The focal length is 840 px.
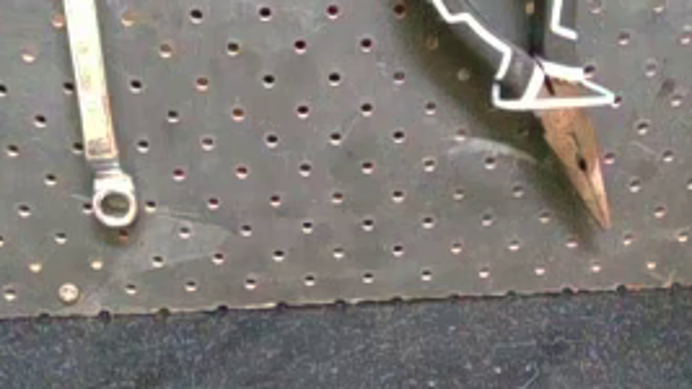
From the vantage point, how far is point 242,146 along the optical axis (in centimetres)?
34.8

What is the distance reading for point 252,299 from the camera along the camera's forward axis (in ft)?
1.241

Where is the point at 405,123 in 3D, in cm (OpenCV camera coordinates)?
(2.5, -2.9, 34.8)

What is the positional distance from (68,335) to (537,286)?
8.28 inches

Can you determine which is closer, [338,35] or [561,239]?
[338,35]

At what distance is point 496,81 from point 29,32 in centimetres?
18.0

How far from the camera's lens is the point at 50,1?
0.319 m

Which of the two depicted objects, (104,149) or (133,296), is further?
(133,296)

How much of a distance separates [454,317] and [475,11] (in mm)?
135

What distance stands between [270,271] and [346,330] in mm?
42

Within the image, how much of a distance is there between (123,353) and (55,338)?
0.033 metres

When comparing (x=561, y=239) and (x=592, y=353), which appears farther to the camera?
(x=561, y=239)

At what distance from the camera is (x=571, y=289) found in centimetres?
38.7

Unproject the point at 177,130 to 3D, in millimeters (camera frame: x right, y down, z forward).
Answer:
(-68, -26, 343)

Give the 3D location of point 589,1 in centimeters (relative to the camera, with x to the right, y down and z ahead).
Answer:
(9.6, -7.6, 33.1)

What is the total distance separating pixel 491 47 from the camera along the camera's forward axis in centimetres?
32.2

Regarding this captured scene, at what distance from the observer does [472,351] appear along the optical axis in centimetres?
35.3

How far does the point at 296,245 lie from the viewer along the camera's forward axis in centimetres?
36.8

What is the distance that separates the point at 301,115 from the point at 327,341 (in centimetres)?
9.7

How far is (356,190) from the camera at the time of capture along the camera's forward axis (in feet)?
1.178

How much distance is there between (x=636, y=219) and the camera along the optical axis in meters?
0.373
